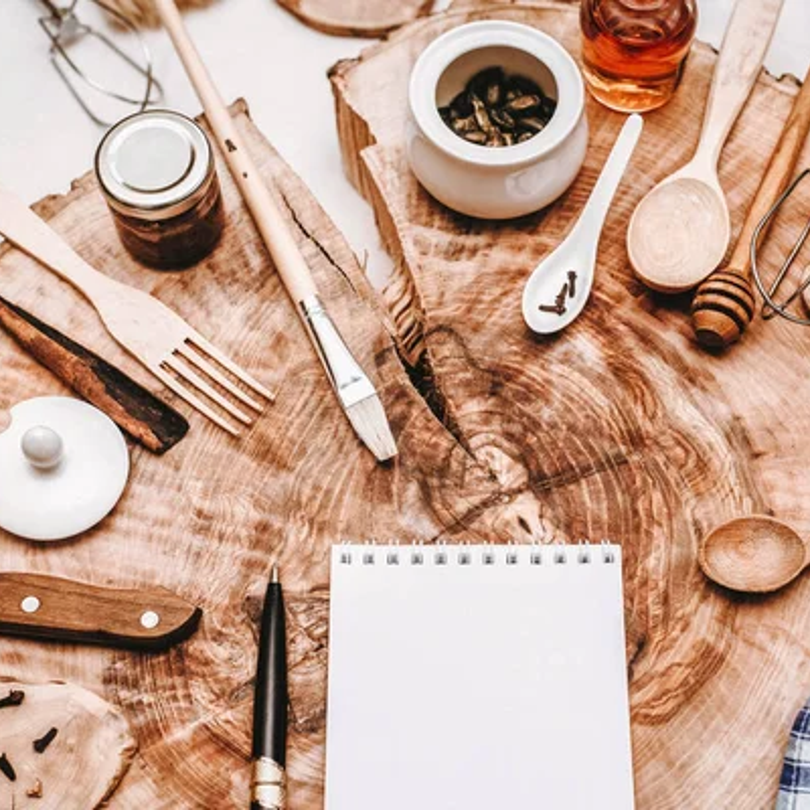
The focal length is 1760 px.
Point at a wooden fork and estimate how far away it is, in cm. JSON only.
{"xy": [61, 260], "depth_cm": 67.4}
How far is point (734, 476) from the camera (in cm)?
65.0
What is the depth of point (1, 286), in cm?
67.7
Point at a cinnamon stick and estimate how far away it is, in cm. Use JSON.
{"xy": [86, 373], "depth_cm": 66.3}
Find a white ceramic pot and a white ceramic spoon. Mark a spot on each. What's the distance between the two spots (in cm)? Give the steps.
White ceramic pot: pixel (495, 163), depth ≈ 64.4 cm
White ceramic spoon: pixel (578, 246), depth ≈ 67.0 cm
Gap across the image ≈ 4.3 cm
Depth gap = 67.0 - 64.4 = 2.6 cm
Straight-line distance = √(gap across the image² + depth gap²) = √(4.3² + 2.6²) = 5.0 cm
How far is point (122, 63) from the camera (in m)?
0.798
